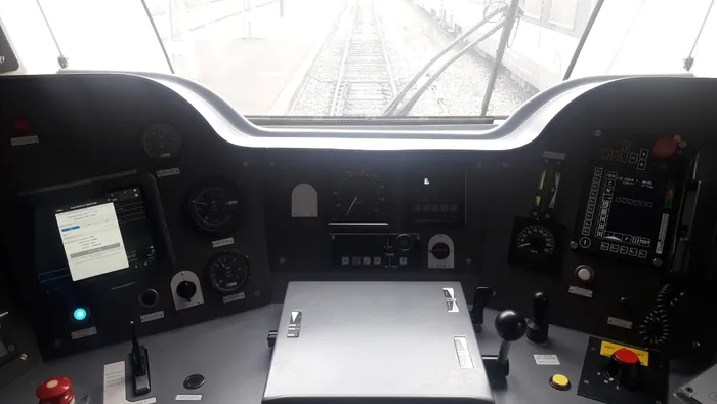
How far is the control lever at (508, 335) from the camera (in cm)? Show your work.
Edges: (515, 310), (492, 379)
Actual size ~ 19.1 cm
Size in pixels = sqrt((515 - 492)**2 + (379 - 310)**2) = 73 px
Focal length ~ 500 px
Depth = focal length * actual size / size in pixels = 500 * 19.1 / 73 = 130.8 cm
